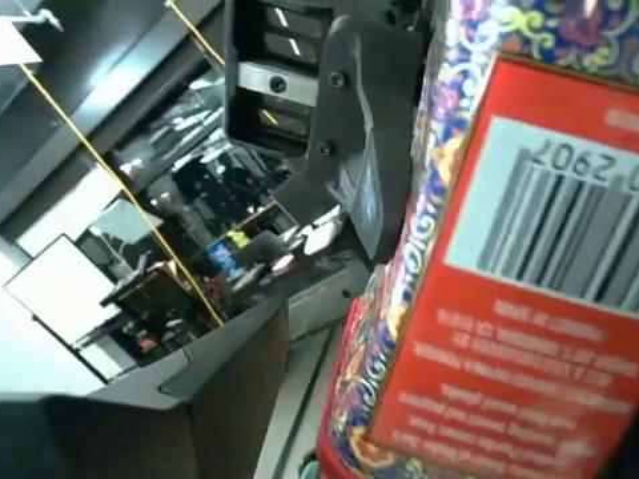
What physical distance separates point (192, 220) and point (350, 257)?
57.44 inches

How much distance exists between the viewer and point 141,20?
337.3 cm

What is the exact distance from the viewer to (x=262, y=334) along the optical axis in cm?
8.7

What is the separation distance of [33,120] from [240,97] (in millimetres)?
4523

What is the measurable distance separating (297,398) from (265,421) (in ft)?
9.228

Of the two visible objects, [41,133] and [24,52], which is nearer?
[24,52]

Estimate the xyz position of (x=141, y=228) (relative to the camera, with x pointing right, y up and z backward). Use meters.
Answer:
(-1.548, 0.096, -3.916)

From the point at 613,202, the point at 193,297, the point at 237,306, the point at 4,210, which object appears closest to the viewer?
the point at 613,202

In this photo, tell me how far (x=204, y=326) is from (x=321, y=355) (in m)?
0.812

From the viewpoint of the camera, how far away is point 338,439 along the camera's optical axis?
2.76 inches

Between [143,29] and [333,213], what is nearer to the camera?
[333,213]

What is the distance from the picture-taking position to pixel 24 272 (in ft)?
14.115

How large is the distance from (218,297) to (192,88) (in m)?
1.924

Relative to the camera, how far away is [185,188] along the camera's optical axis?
12.821ft

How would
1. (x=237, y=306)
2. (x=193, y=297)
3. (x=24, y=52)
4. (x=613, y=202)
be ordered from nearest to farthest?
(x=613, y=202)
(x=193, y=297)
(x=237, y=306)
(x=24, y=52)

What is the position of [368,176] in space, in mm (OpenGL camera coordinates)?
(13, 16, -110)

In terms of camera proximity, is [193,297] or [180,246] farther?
[180,246]

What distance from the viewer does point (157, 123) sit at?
3812 millimetres

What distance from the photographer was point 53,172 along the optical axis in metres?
4.101

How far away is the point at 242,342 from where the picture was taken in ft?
0.262

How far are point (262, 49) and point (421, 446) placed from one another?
14.5 centimetres

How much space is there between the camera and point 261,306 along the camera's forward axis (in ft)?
0.333

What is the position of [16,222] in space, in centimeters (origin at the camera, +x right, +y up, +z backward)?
(-289.7, 15.7, -437.2)
